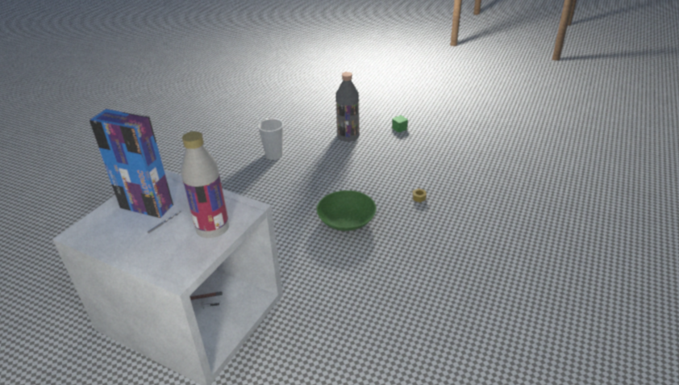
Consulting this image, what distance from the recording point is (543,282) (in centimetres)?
110.3

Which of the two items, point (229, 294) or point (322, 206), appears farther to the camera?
point (322, 206)

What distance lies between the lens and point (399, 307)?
1061 millimetres

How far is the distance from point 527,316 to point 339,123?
755mm

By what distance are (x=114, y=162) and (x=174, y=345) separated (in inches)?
12.50

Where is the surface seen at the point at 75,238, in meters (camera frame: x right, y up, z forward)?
(-0.439, -0.076, 0.896)

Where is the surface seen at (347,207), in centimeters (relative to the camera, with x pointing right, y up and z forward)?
(2.1, -3.7, 130.4)

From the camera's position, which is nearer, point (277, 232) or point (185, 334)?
point (185, 334)

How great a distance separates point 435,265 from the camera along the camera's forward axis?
1.148 m

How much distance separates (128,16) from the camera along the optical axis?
2.469 metres

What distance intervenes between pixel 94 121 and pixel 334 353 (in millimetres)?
567

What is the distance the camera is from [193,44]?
2.176 meters

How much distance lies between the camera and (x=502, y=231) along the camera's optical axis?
1230 mm

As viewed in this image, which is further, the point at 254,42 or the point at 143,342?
the point at 254,42

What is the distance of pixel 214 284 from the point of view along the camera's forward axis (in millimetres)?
1101

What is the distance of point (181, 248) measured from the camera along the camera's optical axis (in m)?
0.870

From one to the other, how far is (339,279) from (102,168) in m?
0.783
